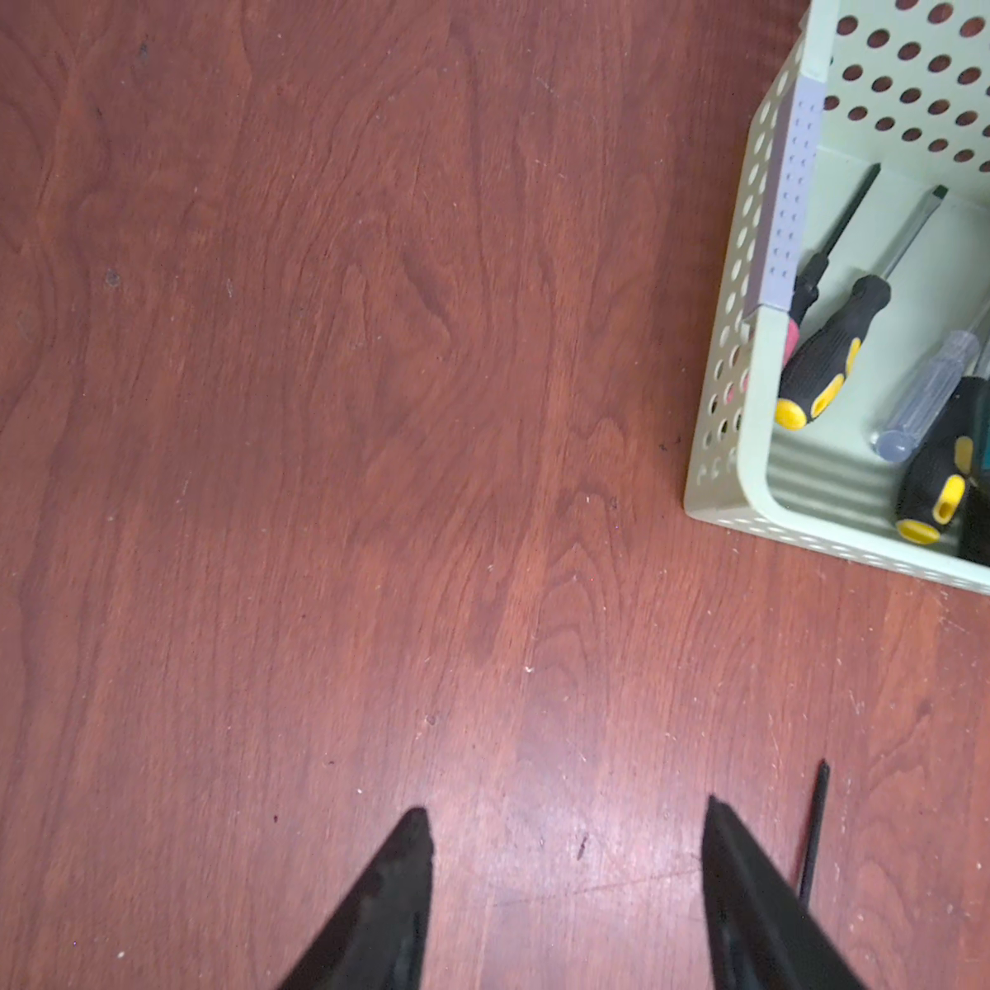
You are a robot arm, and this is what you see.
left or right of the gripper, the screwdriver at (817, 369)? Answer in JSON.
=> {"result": "right"}
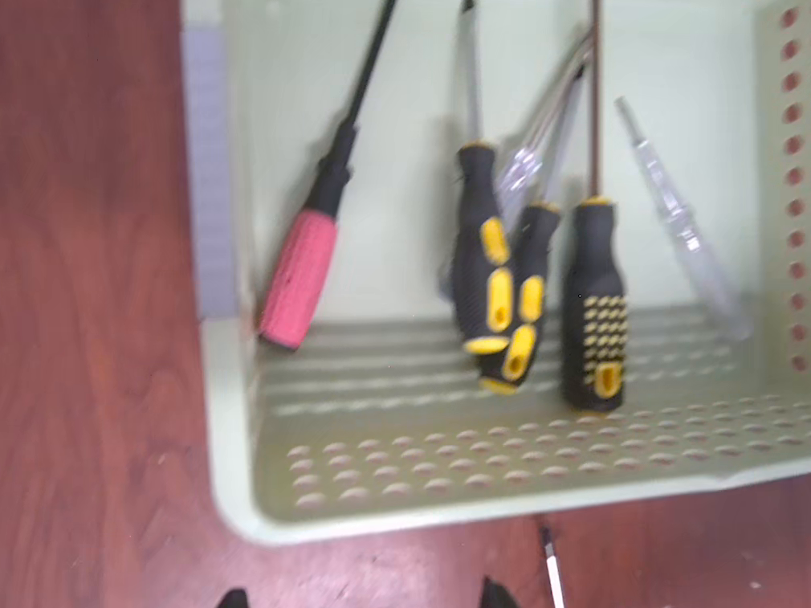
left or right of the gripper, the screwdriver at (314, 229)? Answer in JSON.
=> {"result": "left"}
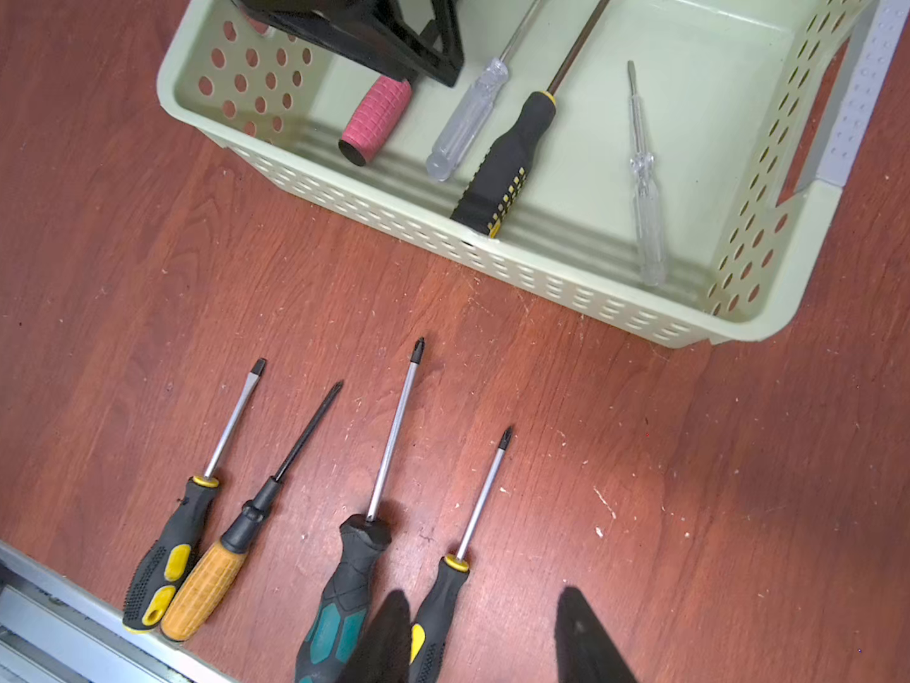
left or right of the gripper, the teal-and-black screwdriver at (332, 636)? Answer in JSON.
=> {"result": "left"}
